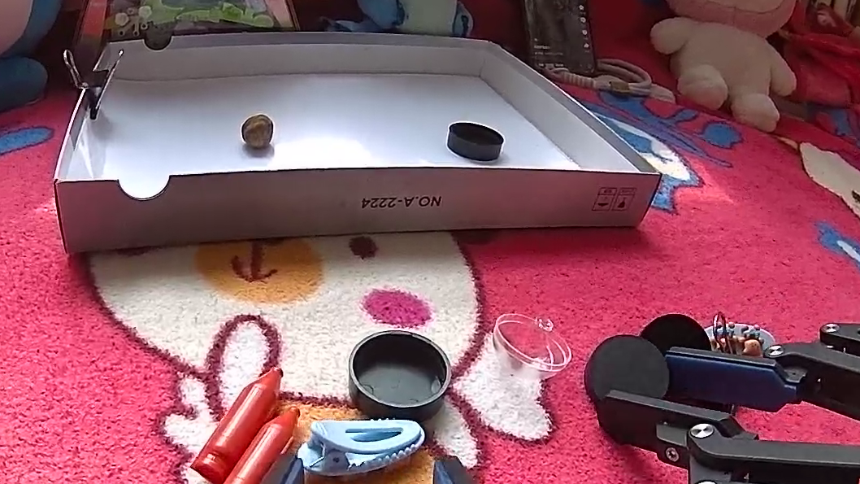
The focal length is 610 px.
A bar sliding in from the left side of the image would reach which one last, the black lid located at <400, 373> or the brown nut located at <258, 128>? the black lid
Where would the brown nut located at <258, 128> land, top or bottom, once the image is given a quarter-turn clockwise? top
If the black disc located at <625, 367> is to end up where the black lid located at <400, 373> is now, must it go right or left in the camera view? left
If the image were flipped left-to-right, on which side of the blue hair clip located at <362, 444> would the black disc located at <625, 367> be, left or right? left
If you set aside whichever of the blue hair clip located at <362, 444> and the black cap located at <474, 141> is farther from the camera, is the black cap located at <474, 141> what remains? no
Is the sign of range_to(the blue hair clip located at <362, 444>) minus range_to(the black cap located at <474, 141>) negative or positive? negative
